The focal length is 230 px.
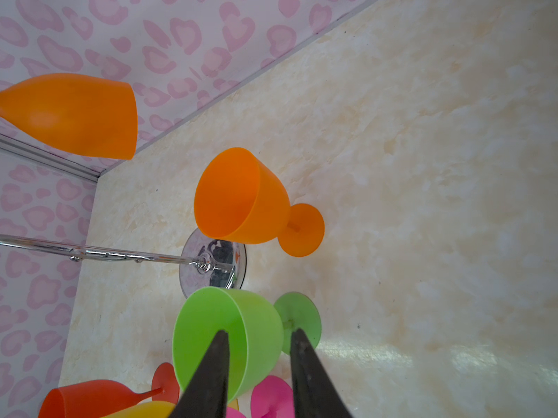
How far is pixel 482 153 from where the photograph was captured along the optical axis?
276 mm

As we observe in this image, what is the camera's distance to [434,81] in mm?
320

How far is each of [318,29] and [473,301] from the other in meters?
0.47

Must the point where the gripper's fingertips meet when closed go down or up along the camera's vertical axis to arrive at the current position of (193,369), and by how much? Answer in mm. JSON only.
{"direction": "down", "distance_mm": 81}

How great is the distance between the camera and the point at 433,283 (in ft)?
0.87

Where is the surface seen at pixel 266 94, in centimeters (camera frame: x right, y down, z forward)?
(-2.6, -21.0, 46.1)

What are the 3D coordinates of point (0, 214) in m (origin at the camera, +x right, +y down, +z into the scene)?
(-0.783, 0.014, 0.584)

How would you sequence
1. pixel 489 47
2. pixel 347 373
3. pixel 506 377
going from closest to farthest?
1. pixel 506 377
2. pixel 347 373
3. pixel 489 47

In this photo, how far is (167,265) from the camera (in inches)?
18.64

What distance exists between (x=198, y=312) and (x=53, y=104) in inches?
8.97

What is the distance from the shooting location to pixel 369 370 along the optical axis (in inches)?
10.62

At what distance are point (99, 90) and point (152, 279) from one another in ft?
1.25

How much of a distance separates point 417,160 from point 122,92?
34.8 cm

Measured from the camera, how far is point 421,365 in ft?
0.82

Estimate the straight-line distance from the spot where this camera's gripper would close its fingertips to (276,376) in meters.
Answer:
0.27

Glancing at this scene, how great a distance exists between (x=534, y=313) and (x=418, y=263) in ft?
0.29

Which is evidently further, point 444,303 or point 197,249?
point 197,249

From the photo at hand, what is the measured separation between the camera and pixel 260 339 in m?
0.18

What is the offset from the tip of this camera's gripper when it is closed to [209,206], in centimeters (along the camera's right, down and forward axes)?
(-6.3, -5.3, 14.5)

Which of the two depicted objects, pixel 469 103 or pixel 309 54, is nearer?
pixel 469 103

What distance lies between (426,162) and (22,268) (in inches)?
38.80

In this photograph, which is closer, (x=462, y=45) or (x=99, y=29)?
(x=462, y=45)

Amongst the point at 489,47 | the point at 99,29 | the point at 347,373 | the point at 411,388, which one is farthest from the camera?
the point at 99,29

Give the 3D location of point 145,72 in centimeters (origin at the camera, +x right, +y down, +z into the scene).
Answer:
(-29.5, -28.0, 48.9)

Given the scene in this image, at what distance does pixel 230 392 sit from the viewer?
0.17 metres

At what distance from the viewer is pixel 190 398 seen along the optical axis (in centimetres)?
6.0

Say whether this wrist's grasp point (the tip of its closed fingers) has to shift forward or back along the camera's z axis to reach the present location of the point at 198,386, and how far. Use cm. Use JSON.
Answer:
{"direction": "back", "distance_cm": 3.0}
